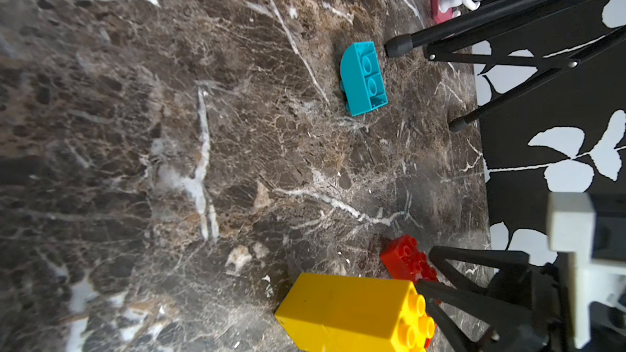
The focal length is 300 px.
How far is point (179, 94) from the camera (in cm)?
14.4
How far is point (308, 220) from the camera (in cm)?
20.7
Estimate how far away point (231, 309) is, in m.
0.157
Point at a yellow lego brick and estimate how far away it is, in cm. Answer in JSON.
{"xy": [362, 321], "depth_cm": 14.4}
